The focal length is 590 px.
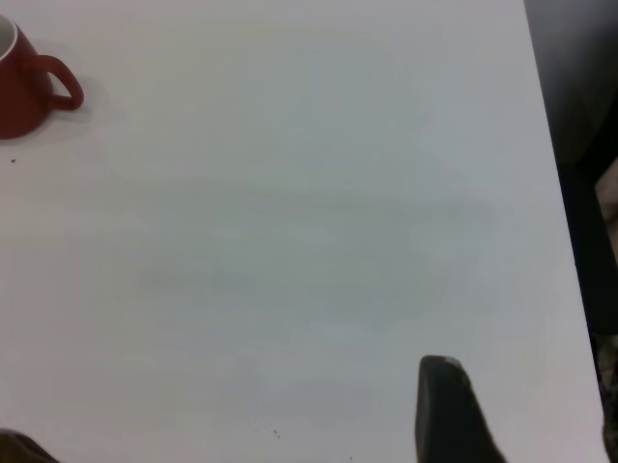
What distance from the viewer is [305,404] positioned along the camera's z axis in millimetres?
453

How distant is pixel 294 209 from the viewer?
0.535m

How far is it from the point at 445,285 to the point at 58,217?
344 mm

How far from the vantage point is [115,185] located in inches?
21.32

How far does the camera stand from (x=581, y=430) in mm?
450

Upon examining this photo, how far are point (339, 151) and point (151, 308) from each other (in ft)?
0.750

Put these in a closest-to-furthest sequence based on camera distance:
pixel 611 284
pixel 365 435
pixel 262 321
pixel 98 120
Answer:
1. pixel 365 435
2. pixel 262 321
3. pixel 98 120
4. pixel 611 284

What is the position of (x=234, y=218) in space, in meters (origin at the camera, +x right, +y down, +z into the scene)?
(-0.063, -0.016, 0.529)

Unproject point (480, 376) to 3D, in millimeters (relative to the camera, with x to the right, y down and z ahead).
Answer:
(140, 111, 467)

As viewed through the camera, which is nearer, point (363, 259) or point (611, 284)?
point (363, 259)

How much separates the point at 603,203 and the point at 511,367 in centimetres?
53.4

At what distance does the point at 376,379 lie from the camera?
46.4 centimetres

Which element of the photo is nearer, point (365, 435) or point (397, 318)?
point (365, 435)

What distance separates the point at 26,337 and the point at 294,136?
0.296m

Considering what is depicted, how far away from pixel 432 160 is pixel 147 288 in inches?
11.38

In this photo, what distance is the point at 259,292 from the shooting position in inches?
19.52

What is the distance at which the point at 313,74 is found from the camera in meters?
0.613

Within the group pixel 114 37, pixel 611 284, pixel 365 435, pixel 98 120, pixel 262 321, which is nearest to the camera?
pixel 365 435

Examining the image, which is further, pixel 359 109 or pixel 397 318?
pixel 359 109

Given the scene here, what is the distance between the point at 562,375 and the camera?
470mm

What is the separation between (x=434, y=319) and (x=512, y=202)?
0.471ft

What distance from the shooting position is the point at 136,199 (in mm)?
535

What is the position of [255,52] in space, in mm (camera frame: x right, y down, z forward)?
(-51, -195, 625)
